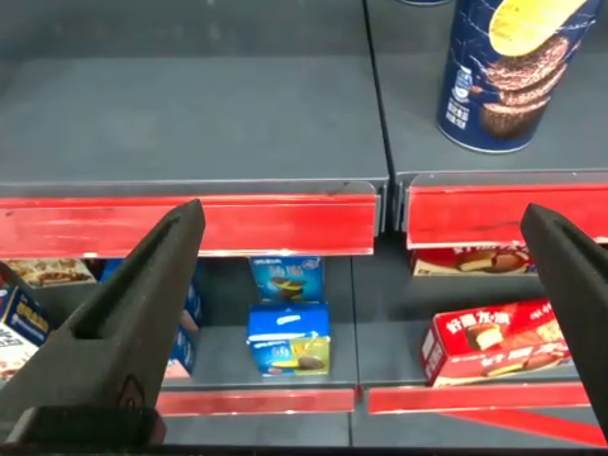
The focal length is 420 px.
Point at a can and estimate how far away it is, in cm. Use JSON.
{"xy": [517, 37], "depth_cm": 21.3}
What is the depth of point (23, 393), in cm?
6.5
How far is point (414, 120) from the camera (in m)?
0.29
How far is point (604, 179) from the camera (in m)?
0.26
